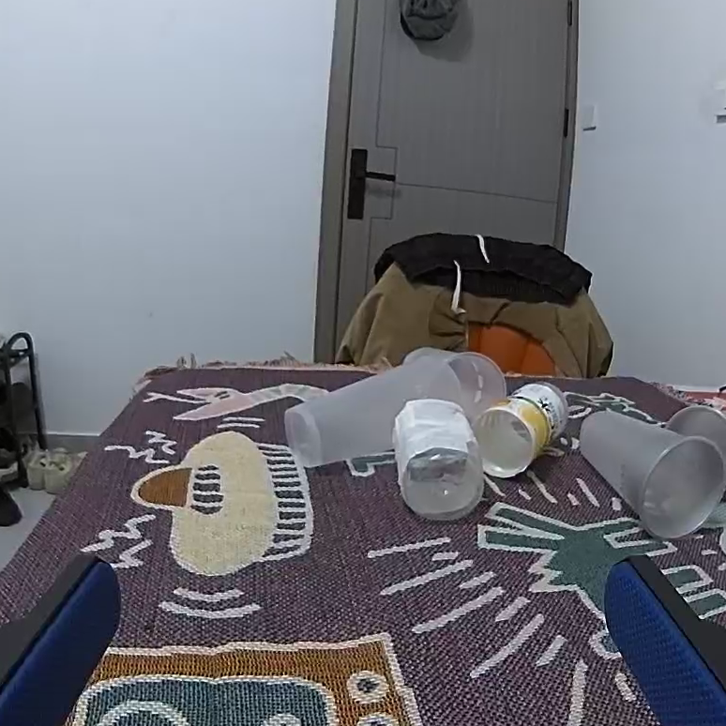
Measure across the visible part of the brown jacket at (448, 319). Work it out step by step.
Actual size ≈ 58.1 cm
Edge pixels: (354, 314), (605, 328)
Size in the image = sqrt((605 - 354)^2 + (328 - 314)^2) = 251 px
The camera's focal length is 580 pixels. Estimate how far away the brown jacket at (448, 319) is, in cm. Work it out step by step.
Depth = focal length * actual size / size in the image = 580 * 58.1 / 251 = 134.3 cm
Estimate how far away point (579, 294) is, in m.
1.246
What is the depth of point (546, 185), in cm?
192.6
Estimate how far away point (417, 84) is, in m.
1.745
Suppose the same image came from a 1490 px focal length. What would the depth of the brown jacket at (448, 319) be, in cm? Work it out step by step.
Depth = focal length * actual size / size in the image = 1490 * 58.1 / 251 = 344.9 cm
